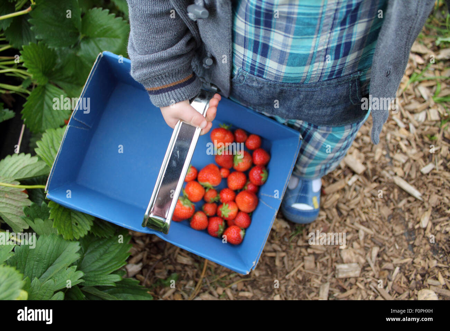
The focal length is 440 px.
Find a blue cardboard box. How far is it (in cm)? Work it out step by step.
Pixel: (138, 152)
Endpoints: (66, 131), (278, 206)
Span in the image = √((278 - 66)² + (206 - 131)²) = 225 px
True span ≈ 34.6 cm
Distance = focal length × true span / span in the image = 440 × 34.6 / 225 = 67.7 cm
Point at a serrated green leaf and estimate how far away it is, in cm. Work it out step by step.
Pixel: (45, 257)
Endpoints: (9, 265), (79, 249)
Span in the image = √((79 - 9)² + (265 - 249)²) = 72 px
True span ≈ 9.8 cm
Distance = focal length × true span / span in the image = 440 × 9.8 / 72 = 59.9 cm
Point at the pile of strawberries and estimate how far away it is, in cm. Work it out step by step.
Pixel: (228, 196)
Endpoints: (208, 233), (250, 134)
Span in the image = √((250 - 208)² + (233 - 134)²) = 108 px
True span ≈ 16.6 cm
Distance = focal length × true span / span in the image = 440 × 16.6 / 108 = 67.6 cm
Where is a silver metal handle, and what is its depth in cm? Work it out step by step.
Pixel: (174, 169)
Endpoints: (153, 229), (203, 89)
Span in the image = √((203 - 153)² + (229 - 89)²) = 149 px
True span ≈ 17.3 cm
Distance = focal length × true span / span in the image = 440 × 17.3 / 149 = 51.1 cm
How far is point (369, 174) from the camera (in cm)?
78.7
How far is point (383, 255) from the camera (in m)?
0.744
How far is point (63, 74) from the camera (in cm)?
71.1
